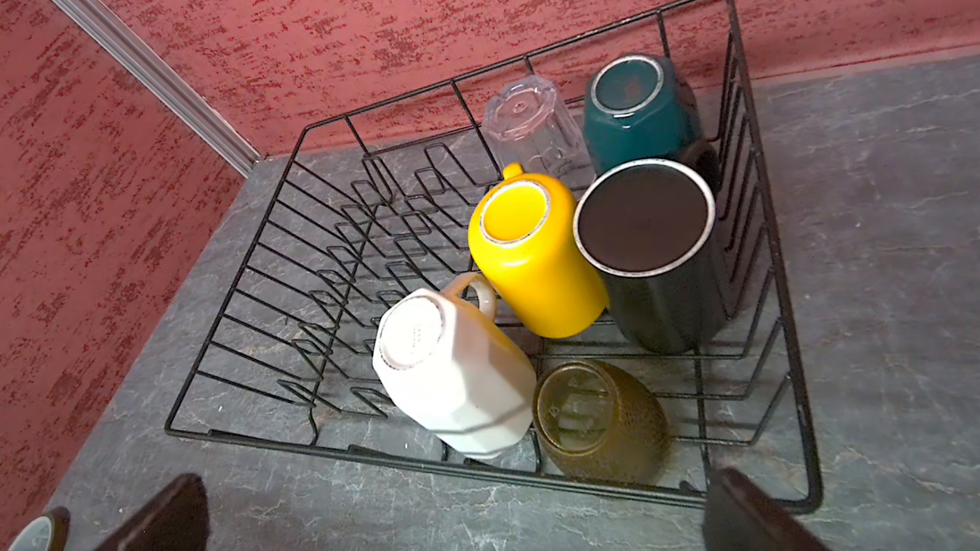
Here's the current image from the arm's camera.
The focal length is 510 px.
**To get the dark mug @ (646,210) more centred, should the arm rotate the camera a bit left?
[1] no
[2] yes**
1

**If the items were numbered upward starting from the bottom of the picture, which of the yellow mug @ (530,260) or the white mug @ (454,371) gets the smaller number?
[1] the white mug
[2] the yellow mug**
1

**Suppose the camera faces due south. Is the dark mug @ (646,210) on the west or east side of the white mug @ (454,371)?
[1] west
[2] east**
1

